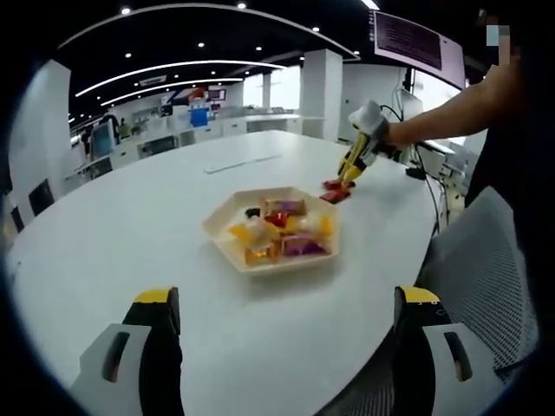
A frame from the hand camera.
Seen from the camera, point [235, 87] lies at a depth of 226.1 inches.
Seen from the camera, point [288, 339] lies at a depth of 5.9 inches.
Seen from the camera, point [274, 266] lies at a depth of 7.9 inches.
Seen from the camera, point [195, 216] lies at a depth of 12.9 inches.
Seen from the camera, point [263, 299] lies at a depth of 7.5 inches.
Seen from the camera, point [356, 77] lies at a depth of 147.0 inches.
